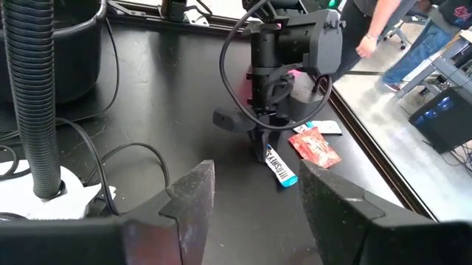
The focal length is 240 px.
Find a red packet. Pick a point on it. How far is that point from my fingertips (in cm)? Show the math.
Where the fingertips would meet: at (258, 171), depth: about 10.9 cm
Red packet: at (308, 143), depth: about 46.9 cm
Ahead = object depth - fingertip depth = 46.9 - 10.9 = 36.0 cm
Right of the fingertips: about 13.3 cm
Down from the fingertips: about 0.5 cm
Total distance = sqrt(ahead^2 + right^2 + down^2) = sqrt(36.0^2 + 13.3^2 + 0.5^2) = 38.4 cm
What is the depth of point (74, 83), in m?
0.322
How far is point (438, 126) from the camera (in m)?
2.386
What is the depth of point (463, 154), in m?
2.408
